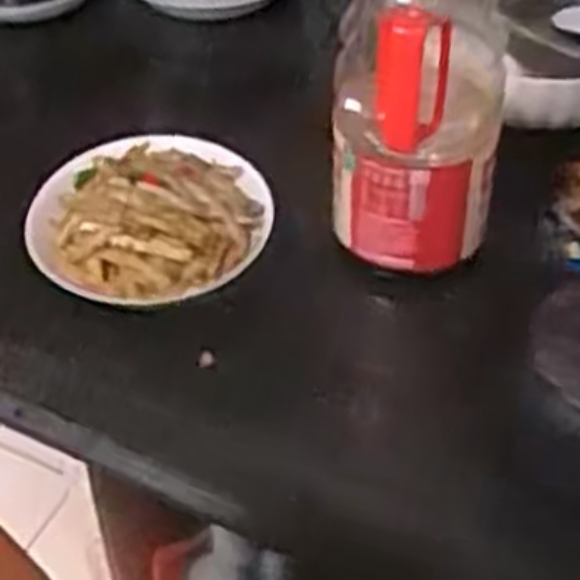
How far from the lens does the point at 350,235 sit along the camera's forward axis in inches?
32.18

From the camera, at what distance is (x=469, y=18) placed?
774mm

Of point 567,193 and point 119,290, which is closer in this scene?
point 119,290

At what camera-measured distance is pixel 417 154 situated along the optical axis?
744 millimetres

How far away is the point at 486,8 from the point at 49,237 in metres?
0.363

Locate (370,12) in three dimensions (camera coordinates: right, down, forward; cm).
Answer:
(5.2, -17.8, 71.0)

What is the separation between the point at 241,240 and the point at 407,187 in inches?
5.56

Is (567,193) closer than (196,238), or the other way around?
(196,238)

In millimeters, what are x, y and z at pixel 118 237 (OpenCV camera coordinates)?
(-127, -39, 817)

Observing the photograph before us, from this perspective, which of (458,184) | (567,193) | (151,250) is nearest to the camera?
(458,184)

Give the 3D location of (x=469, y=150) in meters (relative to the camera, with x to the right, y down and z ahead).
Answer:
(0.117, -0.092, 0.734)

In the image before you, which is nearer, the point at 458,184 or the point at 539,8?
the point at 458,184

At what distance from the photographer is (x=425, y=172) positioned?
74.8cm

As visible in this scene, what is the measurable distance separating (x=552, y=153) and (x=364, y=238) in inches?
8.49

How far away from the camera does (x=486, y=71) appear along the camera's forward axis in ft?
2.742

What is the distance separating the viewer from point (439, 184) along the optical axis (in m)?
0.751

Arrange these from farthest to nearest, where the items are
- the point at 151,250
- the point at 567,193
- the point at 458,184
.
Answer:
the point at 567,193
the point at 151,250
the point at 458,184

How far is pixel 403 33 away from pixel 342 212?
151 mm

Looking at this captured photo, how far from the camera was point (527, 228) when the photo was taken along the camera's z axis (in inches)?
33.82

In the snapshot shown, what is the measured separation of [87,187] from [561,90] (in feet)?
1.217

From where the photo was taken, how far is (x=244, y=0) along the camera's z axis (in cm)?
101.1

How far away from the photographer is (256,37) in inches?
41.79

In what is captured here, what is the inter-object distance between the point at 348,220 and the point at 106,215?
0.182m
